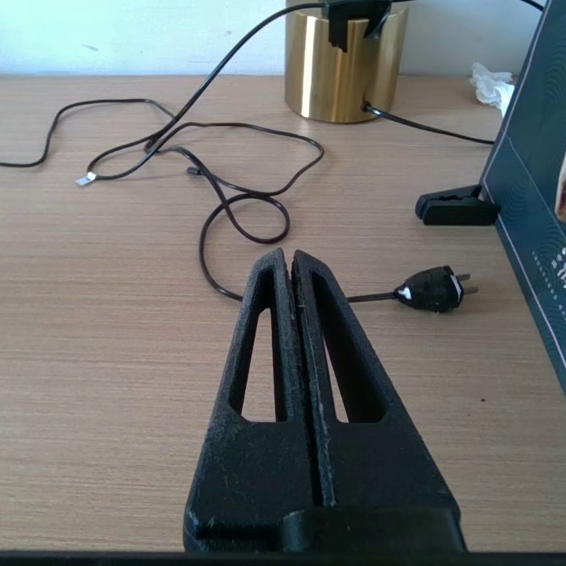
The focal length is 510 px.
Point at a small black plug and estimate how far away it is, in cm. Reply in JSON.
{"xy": [431, 292], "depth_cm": 33.4}
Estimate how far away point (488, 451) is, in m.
0.282
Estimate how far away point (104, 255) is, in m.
0.392
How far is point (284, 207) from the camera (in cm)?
41.5
